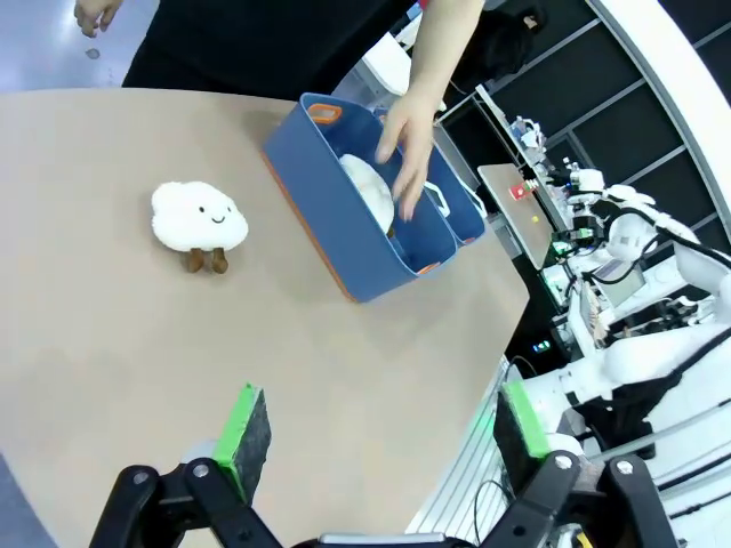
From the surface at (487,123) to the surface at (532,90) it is 2.4 feet.
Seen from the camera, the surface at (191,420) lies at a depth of 1.0 feet.
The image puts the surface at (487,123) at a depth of 15.1 feet.
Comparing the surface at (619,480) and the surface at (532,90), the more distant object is the surface at (532,90).
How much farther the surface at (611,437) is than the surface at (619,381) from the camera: 3.7 feet.
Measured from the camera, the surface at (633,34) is 10.0 feet away.
